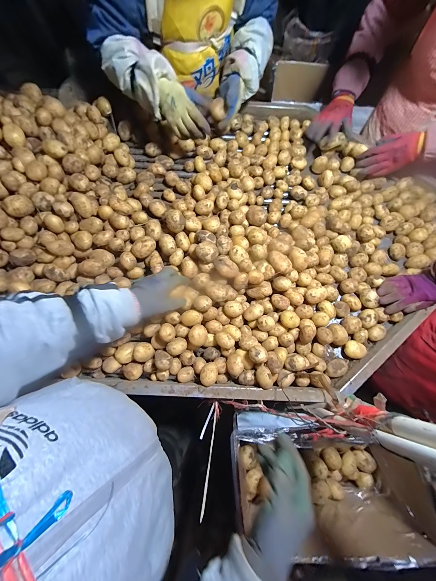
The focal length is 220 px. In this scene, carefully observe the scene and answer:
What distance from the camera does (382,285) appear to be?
0.598 metres

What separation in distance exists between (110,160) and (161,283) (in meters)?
0.504

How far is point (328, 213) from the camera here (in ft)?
2.299

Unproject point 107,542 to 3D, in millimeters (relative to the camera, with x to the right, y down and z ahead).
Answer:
(-101, 231, 198)

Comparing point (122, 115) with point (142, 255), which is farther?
point (122, 115)

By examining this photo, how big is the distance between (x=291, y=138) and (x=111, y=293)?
0.822 meters

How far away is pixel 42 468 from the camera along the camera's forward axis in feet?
0.627

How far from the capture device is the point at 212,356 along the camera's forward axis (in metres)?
0.544

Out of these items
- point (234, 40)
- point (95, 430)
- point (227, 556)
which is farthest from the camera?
point (234, 40)

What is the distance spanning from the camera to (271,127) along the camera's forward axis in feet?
2.595

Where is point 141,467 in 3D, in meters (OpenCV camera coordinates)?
(-0.106, 0.247, 0.301)

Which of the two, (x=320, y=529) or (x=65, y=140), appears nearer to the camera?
(x=320, y=529)

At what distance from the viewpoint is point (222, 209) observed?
662 mm

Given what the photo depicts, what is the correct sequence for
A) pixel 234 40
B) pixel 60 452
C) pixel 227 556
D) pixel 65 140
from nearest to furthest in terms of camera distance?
pixel 60 452, pixel 227 556, pixel 65 140, pixel 234 40

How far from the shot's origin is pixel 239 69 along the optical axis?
66.0 cm

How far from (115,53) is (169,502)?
41.11 inches

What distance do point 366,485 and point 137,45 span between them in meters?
1.349

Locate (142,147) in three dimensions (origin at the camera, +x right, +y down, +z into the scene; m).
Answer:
(-0.277, -0.524, 0.792)

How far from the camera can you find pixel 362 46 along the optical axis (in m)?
0.651

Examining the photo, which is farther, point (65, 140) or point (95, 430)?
point (65, 140)

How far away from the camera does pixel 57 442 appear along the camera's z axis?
0.215 metres

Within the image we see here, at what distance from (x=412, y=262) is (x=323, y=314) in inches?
13.53

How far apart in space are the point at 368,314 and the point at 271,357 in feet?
0.989
